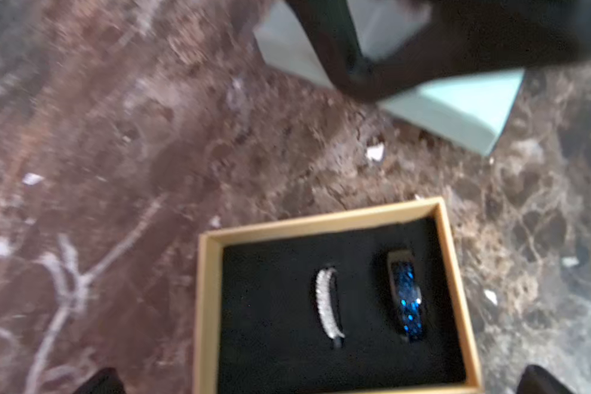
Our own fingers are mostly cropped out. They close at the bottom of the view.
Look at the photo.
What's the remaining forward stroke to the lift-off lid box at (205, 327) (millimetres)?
About 26 millimetres
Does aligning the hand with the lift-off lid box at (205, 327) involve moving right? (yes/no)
No
